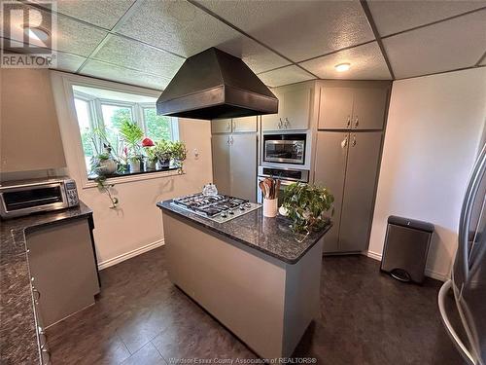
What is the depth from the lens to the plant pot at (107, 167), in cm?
233.8
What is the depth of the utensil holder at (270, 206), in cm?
163.4
